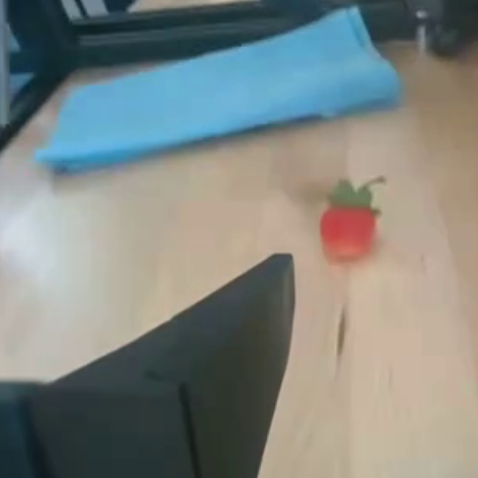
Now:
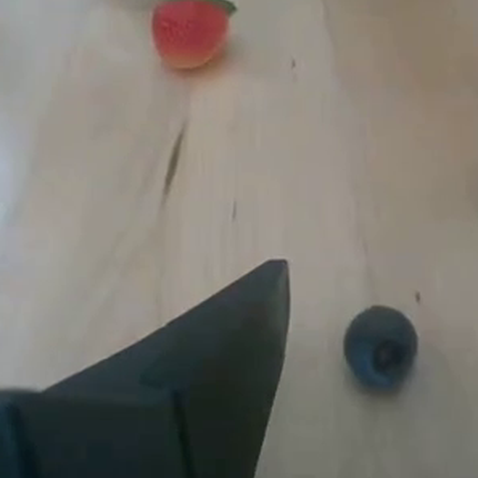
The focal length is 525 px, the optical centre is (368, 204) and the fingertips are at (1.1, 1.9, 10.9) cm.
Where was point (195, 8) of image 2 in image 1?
[354, 214]
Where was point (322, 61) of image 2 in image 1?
[446, 258]
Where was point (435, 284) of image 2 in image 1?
out of view
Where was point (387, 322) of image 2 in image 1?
out of view
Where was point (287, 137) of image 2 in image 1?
[424, 319]
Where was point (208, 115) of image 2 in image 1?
[363, 297]
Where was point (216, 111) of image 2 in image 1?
[369, 295]
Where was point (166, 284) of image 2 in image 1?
[346, 432]
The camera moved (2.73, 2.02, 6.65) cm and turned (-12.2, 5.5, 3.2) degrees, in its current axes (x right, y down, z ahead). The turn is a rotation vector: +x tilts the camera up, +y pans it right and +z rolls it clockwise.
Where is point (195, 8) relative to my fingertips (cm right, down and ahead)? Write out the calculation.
Same point in image 1: (354, 214)
Lens distortion: small
Without the rotation = (354, 214) rotated by (12.2, -5.5, -3.2) degrees = (300, 103)
Disparity in x = 300 - 195 = 105 px
Pixels from centre = 300 - 368 = -68 px
Depth = (focal length * move right - pixels from centre * move ahead) / disparity = (525 * 2.73 - (-68) * 6.65) / 105 = (1433.25 - (-452.2)) / 105 = 1885.45 / 105 = 18.0 cm
Right of the camera = (x - centre x) * depth / focal length = (195 - 368) * 18.0 / 525 = -5.9 cm
Down from the camera = (y - centre y) * depth / focal length = (8 - 204) * 18.0 / 525 = -6.7 cm
From the fingertips = (right, down, depth) - fingertips = (-5.9, -6.7, 18.0) - (1.1, 1.9, 10.9) = (-7.0, -8.6, 7.1) cm
Between the fingers? no
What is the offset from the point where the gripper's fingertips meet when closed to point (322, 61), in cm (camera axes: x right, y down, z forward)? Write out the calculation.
Same point in image 1: (446, 258)
Lens distortion: small
Without the rotation = (446, 258) rotated by (12.2, -5.5, -3.2) degrees = (395, 143)
Disparity in y = 143 - 61 = 82 px
Pixels from centre = 143 - 204 = -61 px
Depth = (focal length * move down - pixels from centre * move ahead) / disparity = (525 * 2.02 - (-61) * 6.65) / 82 = (1060.5 - (-405.65)) / 82 = 1466.15 / 82 = 17.9 cm
Right of the camera = (x - centre x) * depth / focal length = (322 - 368) * 17.9 / 525 = -1.6 cm
Down from the camera = (y - centre y) * depth / focal length = (61 - 204) * 17.9 / 525 = -4.9 cm
From the fingertips = (right, down, depth) - fingertips = (-1.6, -4.9, 17.9) - (1.1, 1.9, 10.9) = (-2.7, -6.8, 7.0) cm
Between the fingers? no
